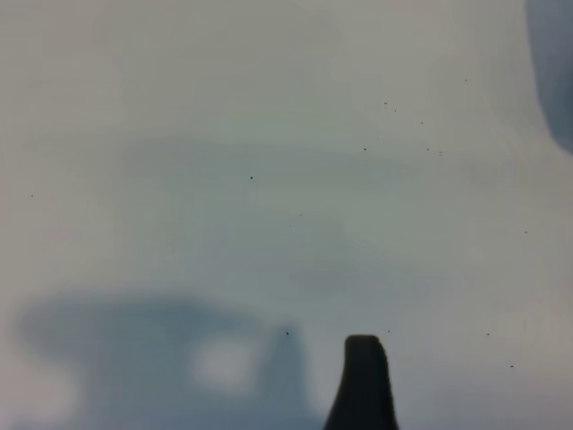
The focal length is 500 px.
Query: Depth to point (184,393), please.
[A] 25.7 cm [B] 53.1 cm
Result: A
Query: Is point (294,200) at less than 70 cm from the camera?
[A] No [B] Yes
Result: B
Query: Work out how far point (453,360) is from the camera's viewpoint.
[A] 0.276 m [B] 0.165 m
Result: A
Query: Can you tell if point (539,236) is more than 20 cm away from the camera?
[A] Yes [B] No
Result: A
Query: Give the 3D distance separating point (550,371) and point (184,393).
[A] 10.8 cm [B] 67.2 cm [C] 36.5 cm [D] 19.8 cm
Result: D
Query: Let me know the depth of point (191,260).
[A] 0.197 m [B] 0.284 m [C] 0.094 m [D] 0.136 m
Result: B
